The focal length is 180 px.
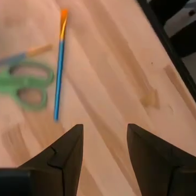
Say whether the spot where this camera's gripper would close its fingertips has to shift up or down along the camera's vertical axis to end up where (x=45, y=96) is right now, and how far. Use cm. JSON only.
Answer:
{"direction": "up", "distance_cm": 2.3}

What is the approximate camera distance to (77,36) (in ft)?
0.972

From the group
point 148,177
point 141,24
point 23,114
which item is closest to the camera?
point 148,177

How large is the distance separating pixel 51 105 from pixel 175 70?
9.25 inches

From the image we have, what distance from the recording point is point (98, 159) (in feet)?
0.914

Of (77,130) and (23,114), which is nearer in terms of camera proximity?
(77,130)

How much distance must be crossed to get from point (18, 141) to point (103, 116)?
136mm

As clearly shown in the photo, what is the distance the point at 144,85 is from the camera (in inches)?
12.39

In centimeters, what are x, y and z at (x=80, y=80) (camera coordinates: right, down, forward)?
(-2.8, -2.8, 28.8)

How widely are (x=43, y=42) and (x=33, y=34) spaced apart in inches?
0.79

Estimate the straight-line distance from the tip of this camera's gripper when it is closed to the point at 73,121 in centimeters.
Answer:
17.3

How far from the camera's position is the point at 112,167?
28.2cm

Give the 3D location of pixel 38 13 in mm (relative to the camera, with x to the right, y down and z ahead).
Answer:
(-97, -139, 285)

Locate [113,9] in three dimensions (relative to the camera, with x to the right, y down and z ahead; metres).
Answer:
(0.029, -0.161, 0.320)

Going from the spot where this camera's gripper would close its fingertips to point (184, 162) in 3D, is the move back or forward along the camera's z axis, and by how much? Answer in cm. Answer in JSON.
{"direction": "back", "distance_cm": 4.7}

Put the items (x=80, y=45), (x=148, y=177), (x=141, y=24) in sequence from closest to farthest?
(x=148, y=177) → (x=80, y=45) → (x=141, y=24)

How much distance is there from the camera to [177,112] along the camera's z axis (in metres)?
0.325

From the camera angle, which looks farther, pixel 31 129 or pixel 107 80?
pixel 107 80

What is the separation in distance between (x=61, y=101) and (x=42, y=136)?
0.059 m

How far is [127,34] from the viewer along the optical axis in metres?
0.320

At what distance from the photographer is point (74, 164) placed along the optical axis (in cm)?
7.5

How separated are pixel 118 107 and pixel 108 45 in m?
0.110

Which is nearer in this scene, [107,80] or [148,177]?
[148,177]

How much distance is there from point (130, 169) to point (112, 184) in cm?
3.8

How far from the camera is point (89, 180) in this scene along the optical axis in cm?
27.0

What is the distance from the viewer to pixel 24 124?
258 mm

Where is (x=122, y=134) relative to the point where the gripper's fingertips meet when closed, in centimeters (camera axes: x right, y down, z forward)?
(3.5, 4.0, 18.4)
